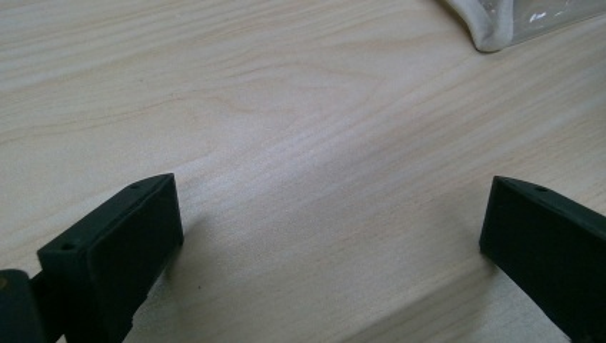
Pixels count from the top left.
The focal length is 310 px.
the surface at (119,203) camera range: 0.07m
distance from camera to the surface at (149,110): 0.12m
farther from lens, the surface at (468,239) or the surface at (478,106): the surface at (478,106)
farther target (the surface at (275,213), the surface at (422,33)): the surface at (422,33)
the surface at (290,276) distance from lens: 0.09m
